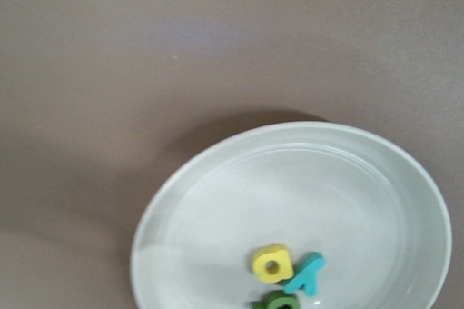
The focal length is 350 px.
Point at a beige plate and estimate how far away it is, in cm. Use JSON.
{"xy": [231, 211], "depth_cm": 22.2}
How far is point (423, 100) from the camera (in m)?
0.20
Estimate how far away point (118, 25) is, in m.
0.18
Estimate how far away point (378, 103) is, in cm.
20.2
